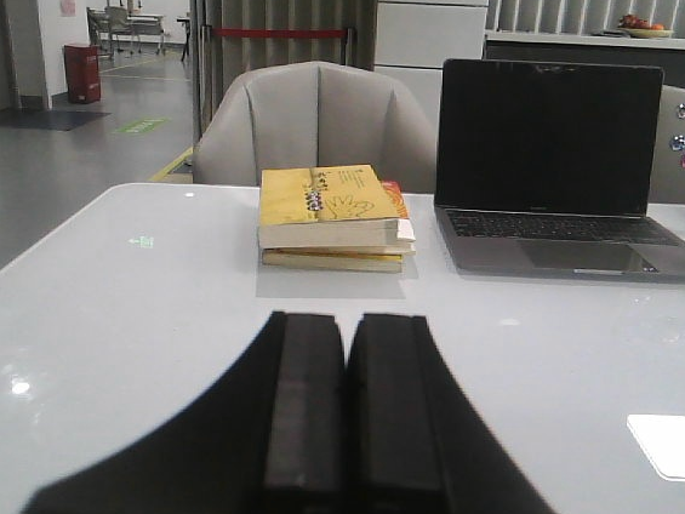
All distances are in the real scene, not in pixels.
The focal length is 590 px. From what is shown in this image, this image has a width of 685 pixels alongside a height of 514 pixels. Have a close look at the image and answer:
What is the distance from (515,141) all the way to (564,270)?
0.237m

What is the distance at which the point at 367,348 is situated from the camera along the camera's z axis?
0.331 feet

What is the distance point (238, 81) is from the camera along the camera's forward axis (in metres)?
1.154

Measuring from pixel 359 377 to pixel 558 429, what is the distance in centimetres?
36.8

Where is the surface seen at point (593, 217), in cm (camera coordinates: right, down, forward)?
(34.3, -5.4, 81.2)

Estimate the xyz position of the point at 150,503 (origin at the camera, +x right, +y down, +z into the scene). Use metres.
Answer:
(-0.019, 0.024, 0.061)

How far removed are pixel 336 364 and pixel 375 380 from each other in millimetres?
10

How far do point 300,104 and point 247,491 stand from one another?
114.8cm

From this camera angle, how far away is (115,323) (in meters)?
0.528

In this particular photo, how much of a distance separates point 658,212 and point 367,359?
2.997 ft

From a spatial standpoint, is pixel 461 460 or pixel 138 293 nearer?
pixel 461 460

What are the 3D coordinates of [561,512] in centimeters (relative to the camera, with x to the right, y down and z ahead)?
(12.6, 14.6, 35.2)

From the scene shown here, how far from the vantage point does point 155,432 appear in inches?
2.96

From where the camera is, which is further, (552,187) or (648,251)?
(552,187)

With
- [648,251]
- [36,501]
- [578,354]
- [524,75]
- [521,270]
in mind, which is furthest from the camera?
[524,75]

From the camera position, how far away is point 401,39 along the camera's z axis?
3.092 metres

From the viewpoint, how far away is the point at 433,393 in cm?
9.0

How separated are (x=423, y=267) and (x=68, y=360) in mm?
363

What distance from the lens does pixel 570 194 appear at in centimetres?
82.8

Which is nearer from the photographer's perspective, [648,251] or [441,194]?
[648,251]

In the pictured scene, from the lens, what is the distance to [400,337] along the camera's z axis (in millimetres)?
106

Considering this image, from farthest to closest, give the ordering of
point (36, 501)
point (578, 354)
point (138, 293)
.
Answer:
point (138, 293) → point (578, 354) → point (36, 501)

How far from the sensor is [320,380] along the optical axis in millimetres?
94
